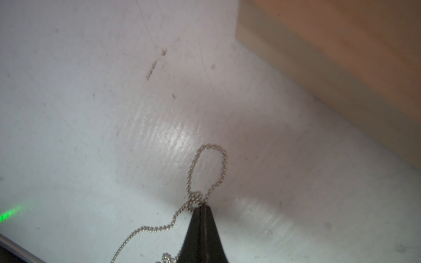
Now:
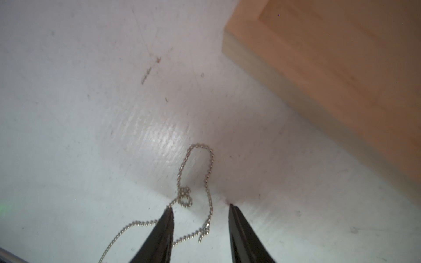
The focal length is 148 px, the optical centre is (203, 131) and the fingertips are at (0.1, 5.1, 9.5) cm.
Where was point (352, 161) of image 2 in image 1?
[400, 164]
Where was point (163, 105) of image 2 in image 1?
[170, 102]
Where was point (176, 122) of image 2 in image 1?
[185, 121]
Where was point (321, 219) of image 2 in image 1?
[356, 234]
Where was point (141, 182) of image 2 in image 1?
[148, 186]
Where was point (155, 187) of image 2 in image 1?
[163, 191]
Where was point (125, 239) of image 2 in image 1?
[134, 244]
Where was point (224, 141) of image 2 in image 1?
[239, 141]
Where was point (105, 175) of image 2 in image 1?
[113, 178]
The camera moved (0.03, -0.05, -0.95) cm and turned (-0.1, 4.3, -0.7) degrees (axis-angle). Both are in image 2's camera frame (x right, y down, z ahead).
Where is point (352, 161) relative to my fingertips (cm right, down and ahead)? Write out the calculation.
Match in image 1: (400, 164)
Lens distortion: small
With the camera's turn undone = (400, 164) rotated by (0.1, -4.3, 0.7) degrees = (372, 163)
Disparity in x = 372 - 352 = 20 px
Pixels from centre = 372 - 203 = 169 px
Depth = (focal length * move right - pixels from centre * move ahead) / disparity = (148 * 0.03 - 169 * (-0.95)) / 20 = (4.44 - (-160.55)) / 20 = 164.99 / 20 = 8.2 cm
Right of the camera = (x - centre x) * depth / focal length = (352 - 203) * 8.2 / 148 = 8.3 cm
Down from the camera = (y - centre y) * depth / focal length = (161 - 131) * 8.2 / 148 = 1.7 cm
From the fingertips = (right, down, depth) - fingertips = (8.3, 1.7, 8.2) - (0.1, 5.1, 9.5) = (8.2, -3.4, -1.3) cm
Between the fingers? no
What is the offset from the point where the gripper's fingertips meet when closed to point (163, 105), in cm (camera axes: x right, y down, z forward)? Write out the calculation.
Match in image 1: (170, 102)
Lens distortion: small
With the camera's turn undone = (170, 102) rotated by (0.1, -4.3, 0.7) degrees = (158, 101)
Disparity in x = 158 - 163 = -5 px, too small to triangulate
Estimated depth ≈ 8.9 cm
Right of the camera ≈ -2.4 cm
Down from the camera ≈ -1.4 cm
From the fingertips = (right, down, depth) - fingertips = (-2.4, -1.4, 8.9) - (0.1, 5.1, 9.5) = (-2.5, -6.5, -0.6) cm
Between the fingers? no
